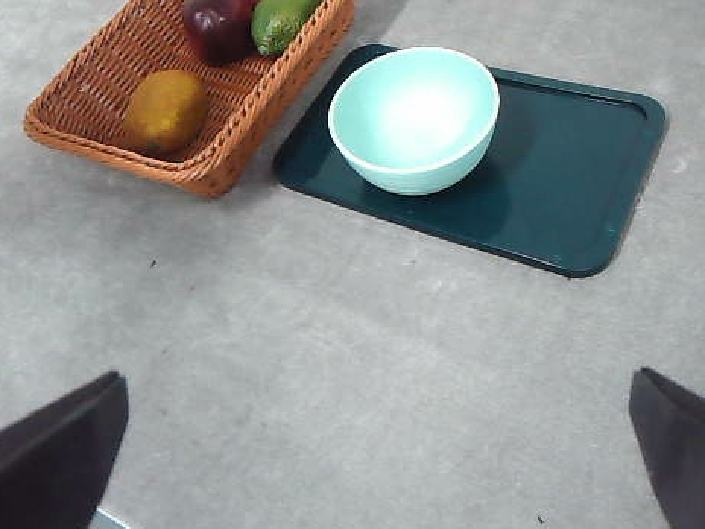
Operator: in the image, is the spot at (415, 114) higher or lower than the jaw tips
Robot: Higher.
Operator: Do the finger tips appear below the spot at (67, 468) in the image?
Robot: No.
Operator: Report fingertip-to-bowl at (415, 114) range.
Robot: 41.1 cm.
